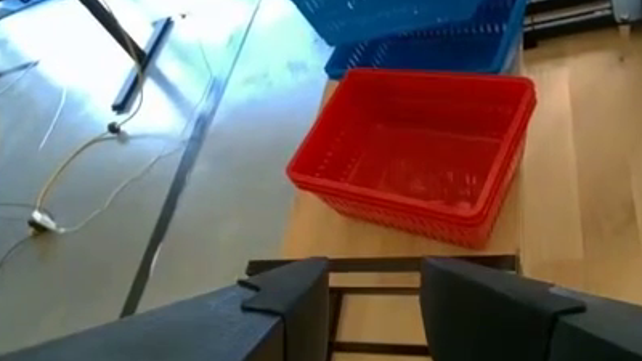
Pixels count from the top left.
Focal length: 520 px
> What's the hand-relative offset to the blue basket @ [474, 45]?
119 millimetres to the right, 24 millimetres up and 381 millimetres forward.
